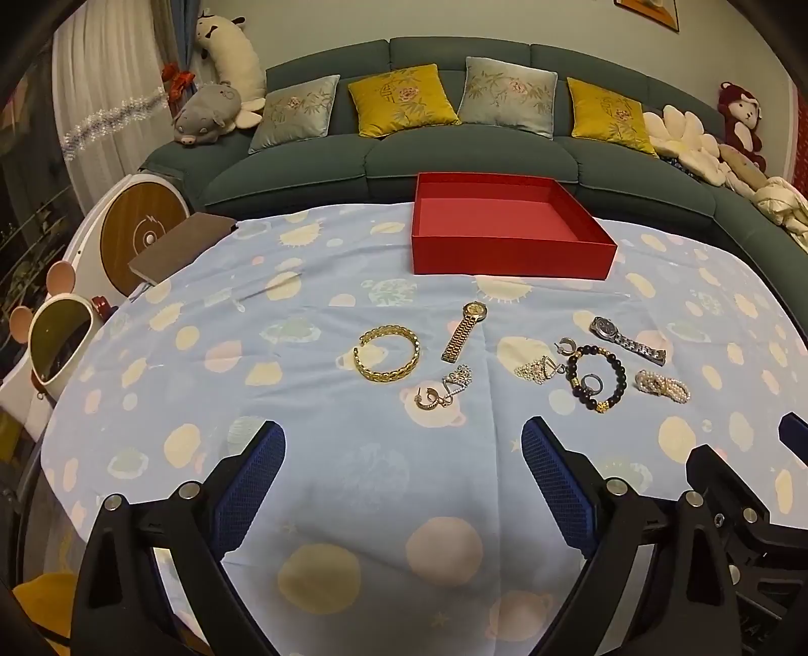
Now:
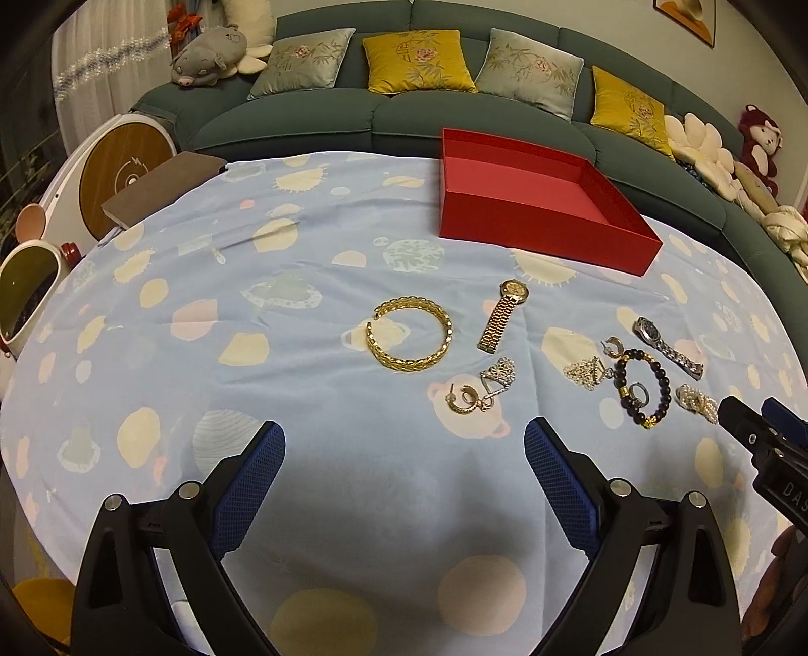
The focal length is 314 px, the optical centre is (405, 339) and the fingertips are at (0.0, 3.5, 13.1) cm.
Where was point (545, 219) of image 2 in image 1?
[504, 246]
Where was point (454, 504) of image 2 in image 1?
[420, 477]
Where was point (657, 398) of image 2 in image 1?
[612, 385]
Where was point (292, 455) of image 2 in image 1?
[296, 447]
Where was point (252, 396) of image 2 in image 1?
[271, 405]
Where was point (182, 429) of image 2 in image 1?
[218, 433]
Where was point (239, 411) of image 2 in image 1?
[261, 416]
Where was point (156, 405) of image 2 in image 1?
[196, 421]
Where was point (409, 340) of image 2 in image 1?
[387, 359]
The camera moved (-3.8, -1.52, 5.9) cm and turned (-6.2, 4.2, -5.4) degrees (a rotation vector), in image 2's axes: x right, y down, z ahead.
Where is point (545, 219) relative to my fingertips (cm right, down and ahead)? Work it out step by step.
Same point in image 1: (504, 246)
Lens distortion: too large to triangulate
Depth: about 24.6 cm
Right of the camera: about 12.5 cm
Down from the camera: about -10.7 cm
From the fingertips = (right, down, depth) - fingertips = (12.5, -10.7, 24.6) - (0.0, 3.5, 13.1) = (12.5, -14.2, 11.5) cm
Between the fingers? no
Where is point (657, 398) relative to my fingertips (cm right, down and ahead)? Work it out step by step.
Same point in image 1: (612, 385)
Lens distortion: too large to triangulate
Depth: about 18.3 cm
Right of the camera: about 19.6 cm
Down from the camera: about 4.6 cm
From the fingertips = (right, down, depth) - fingertips = (19.6, 4.6, 18.3) - (0.0, 3.5, 13.1) = (19.6, 1.1, 5.2) cm
Between the fingers? no
